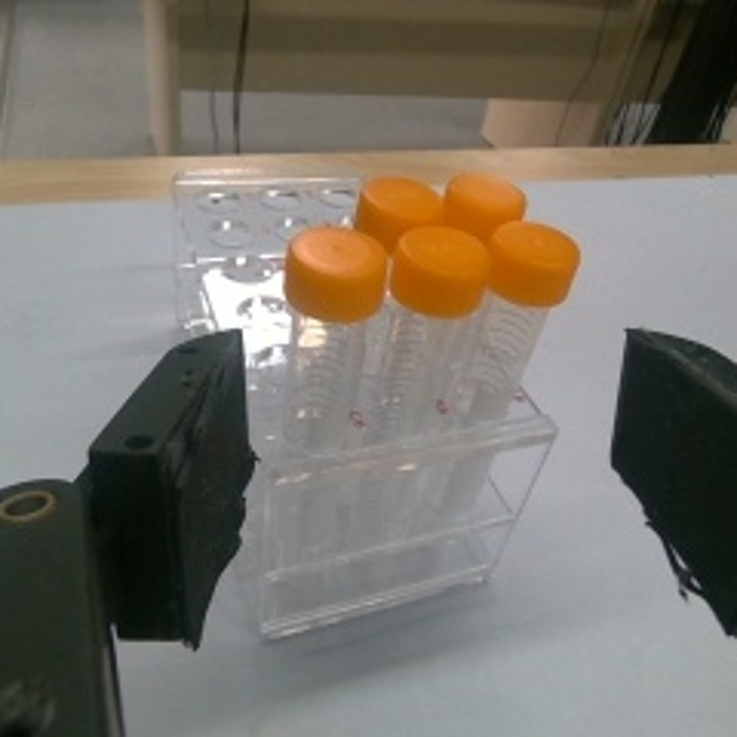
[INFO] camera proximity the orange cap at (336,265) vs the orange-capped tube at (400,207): The orange cap
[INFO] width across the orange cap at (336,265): 2.0 cm
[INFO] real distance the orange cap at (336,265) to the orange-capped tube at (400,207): 3.1 cm
